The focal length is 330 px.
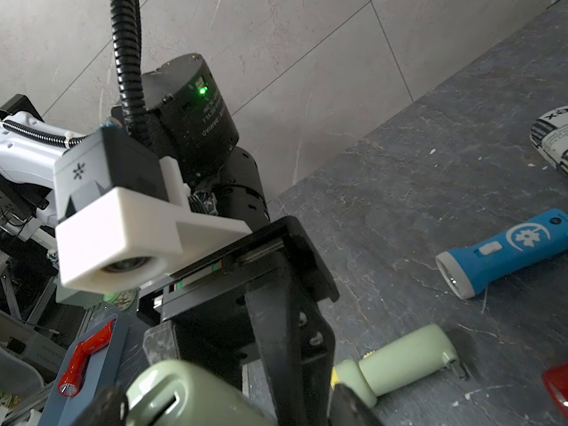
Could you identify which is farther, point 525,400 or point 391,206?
point 391,206

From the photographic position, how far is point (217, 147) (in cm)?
20.3

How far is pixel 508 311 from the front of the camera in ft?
1.162

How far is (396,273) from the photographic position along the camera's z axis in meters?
0.446

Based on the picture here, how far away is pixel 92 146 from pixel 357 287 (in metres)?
0.414

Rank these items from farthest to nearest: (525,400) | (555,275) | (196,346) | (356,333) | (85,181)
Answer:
1. (356,333)
2. (555,275)
3. (525,400)
4. (196,346)
5. (85,181)

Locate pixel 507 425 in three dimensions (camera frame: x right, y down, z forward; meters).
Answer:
(0.179, 0.162, 0.301)

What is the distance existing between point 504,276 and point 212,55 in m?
0.551

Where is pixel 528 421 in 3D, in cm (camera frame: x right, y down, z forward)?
(19.1, 15.6, 29.7)

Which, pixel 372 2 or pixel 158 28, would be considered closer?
pixel 158 28

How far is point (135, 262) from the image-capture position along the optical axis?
0.102 meters

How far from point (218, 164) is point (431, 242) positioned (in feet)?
1.095

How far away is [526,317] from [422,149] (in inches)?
11.36

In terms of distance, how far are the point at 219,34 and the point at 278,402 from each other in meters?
0.616

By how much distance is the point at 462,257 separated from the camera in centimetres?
36.6

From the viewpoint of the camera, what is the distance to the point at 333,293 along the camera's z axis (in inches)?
7.11

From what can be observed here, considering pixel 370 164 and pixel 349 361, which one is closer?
pixel 349 361

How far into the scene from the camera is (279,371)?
0.420ft

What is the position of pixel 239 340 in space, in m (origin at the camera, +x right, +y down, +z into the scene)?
(-0.026, 0.065, 0.178)

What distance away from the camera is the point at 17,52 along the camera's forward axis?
53.5cm

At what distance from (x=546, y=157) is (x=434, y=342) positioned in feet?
0.790

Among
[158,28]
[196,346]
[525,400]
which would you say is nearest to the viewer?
[196,346]

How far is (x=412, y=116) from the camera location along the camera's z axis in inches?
24.93
